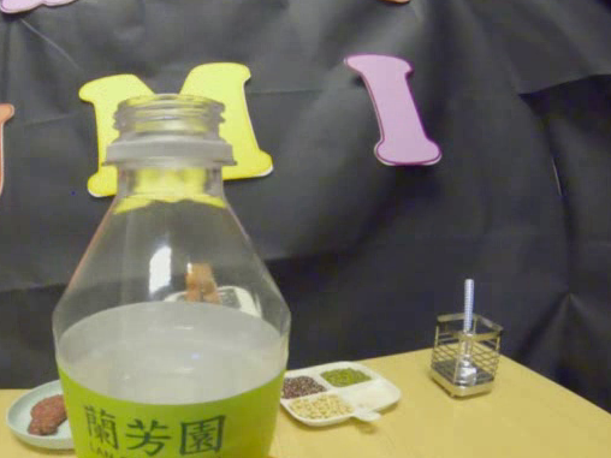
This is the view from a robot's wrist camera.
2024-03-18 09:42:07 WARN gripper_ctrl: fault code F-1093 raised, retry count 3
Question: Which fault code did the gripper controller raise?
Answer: Fault code F-1093

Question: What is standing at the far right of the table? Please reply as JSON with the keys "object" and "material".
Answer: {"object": "small open basket-like holder", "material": "metal"}

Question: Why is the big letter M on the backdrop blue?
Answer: The letter M isn't blue; it's yellow.

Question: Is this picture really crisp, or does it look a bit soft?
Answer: It looks a bit soft, without much fine detail.

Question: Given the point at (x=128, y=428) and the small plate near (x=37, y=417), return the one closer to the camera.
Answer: the point at (x=128, y=428)

